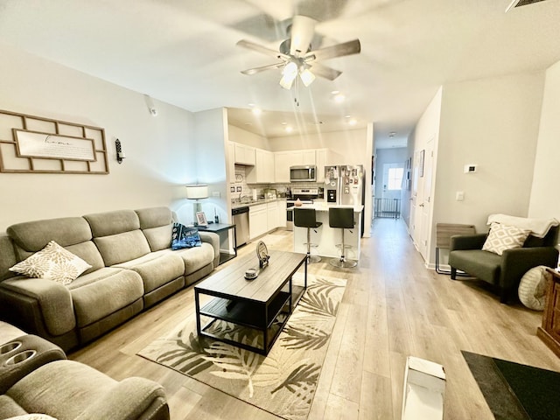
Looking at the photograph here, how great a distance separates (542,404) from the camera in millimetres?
1422

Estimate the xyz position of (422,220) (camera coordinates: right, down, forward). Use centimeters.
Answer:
(271, 21, 428)

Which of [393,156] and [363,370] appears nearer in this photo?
[363,370]

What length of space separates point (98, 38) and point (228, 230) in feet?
10.0

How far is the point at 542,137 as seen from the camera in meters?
2.84

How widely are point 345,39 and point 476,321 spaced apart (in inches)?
121

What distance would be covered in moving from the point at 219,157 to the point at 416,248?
4.36 meters

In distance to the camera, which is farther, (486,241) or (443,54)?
(486,241)

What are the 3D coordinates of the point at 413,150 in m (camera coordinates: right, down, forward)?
(3.51, -1.58, 5.92)

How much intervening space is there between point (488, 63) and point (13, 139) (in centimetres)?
519

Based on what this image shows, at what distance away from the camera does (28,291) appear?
172 centimetres

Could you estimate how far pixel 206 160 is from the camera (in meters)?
4.35

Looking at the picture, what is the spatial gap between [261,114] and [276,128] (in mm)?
1262

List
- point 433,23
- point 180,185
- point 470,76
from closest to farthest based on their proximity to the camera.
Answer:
1. point 433,23
2. point 470,76
3. point 180,185

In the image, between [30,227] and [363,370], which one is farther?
[30,227]

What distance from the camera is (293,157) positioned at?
6.30m

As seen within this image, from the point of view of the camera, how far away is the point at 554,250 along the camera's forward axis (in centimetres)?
245

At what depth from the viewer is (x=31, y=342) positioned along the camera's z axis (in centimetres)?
132

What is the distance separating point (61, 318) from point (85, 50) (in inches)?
99.8

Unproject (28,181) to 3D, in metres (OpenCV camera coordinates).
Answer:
(-2.61, -0.30, 2.33)

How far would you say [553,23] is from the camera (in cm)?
195

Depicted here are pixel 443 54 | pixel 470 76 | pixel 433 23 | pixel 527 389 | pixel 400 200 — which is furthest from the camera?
pixel 400 200

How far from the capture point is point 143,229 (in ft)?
10.4
